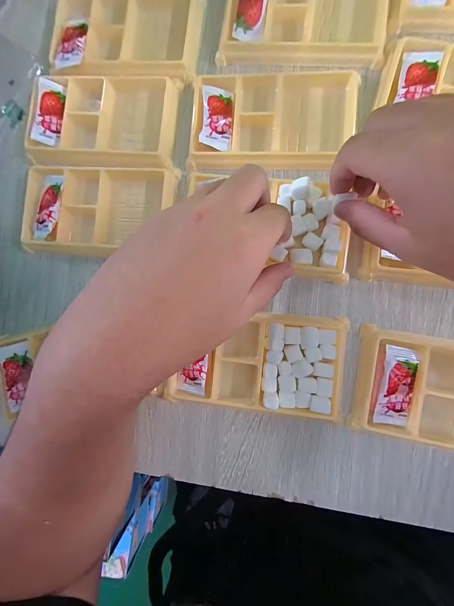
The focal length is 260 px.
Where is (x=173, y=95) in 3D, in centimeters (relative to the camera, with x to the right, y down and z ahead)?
(-4.6, -17.9, 22.3)

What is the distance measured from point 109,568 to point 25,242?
73.9cm

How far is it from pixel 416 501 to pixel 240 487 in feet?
0.42

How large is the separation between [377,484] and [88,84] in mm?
406

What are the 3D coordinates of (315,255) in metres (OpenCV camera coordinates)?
(0.070, -0.037, 0.203)

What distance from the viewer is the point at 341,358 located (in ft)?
0.64

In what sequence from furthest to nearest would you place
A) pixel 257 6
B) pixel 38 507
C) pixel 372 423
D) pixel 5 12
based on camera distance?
pixel 5 12
pixel 257 6
pixel 372 423
pixel 38 507

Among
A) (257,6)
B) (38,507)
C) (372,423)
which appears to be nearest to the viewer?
(38,507)

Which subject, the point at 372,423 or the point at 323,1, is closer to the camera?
the point at 372,423

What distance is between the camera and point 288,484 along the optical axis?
0.20 meters

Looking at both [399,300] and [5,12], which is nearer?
[399,300]

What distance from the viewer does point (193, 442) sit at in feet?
0.69

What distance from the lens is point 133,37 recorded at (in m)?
0.23

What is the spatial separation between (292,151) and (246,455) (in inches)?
9.83

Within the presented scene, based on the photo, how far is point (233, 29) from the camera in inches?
8.53

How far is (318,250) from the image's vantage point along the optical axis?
0.20 metres

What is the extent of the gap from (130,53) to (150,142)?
82 millimetres

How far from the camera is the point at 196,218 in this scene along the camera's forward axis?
12.7 centimetres

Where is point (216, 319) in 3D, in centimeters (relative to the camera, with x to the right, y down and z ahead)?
(-0.5, 0.8, 12.7)

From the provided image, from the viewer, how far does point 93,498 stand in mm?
163

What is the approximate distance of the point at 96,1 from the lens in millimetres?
231

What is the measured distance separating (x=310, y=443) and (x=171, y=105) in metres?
0.30

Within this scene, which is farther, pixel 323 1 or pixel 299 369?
pixel 323 1
